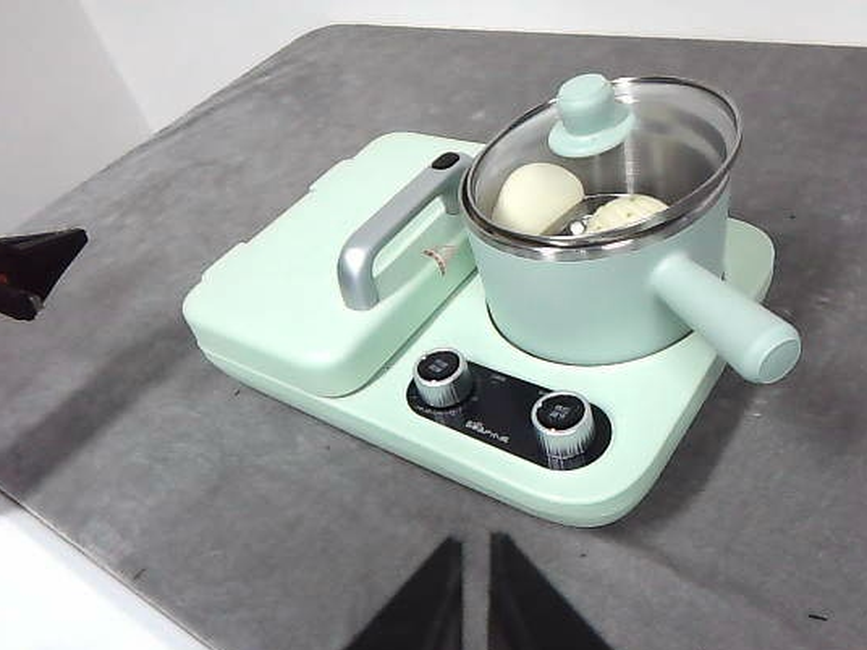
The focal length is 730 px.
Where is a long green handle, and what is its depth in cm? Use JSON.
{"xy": [748, 335], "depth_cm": 34.0}
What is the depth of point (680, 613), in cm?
38.0
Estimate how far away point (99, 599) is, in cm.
46.5
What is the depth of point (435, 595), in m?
0.098
